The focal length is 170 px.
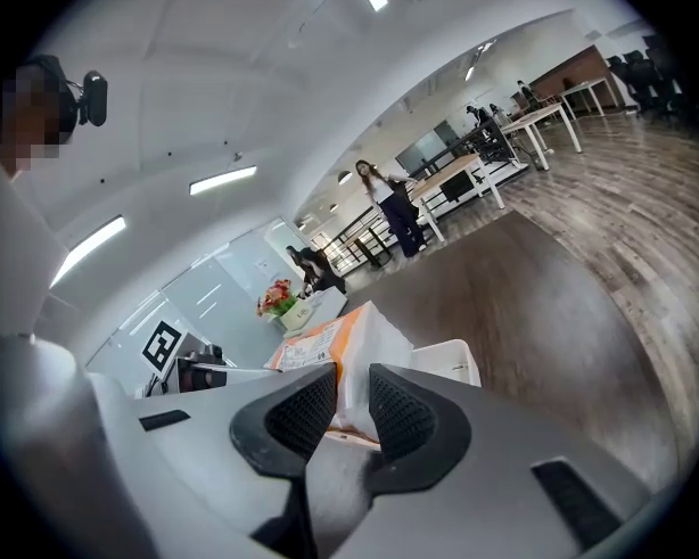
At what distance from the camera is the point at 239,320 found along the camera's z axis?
8.631ft

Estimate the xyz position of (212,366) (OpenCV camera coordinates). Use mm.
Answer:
(-155, 97, 152)

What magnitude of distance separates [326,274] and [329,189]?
3706 millimetres

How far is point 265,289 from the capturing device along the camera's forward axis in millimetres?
3143

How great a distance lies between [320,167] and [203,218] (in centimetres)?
260.7

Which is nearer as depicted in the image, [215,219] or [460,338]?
[460,338]

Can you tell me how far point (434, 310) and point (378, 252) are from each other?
3517 millimetres

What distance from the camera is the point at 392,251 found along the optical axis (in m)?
3.35

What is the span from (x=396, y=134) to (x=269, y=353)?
6.66 m

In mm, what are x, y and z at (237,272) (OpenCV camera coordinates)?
(-2111, -130, 2908)

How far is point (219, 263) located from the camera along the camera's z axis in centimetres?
274.9

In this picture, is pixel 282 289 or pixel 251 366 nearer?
pixel 282 289

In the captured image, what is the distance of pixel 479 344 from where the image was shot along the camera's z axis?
20.1 centimetres

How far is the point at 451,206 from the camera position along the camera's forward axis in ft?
8.83

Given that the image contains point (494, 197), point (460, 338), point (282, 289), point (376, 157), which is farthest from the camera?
point (376, 157)

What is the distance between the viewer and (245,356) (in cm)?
245.6

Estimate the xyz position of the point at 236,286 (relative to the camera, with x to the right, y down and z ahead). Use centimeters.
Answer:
(-206.6, 12.3, 280.9)

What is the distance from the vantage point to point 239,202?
10.768 ft

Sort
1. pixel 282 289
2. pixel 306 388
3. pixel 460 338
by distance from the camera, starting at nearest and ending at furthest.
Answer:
pixel 306 388
pixel 460 338
pixel 282 289

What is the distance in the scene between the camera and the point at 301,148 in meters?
3.02

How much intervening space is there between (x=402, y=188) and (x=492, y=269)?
8.725 feet

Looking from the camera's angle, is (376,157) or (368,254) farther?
(376,157)

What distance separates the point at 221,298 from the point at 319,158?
3262 millimetres
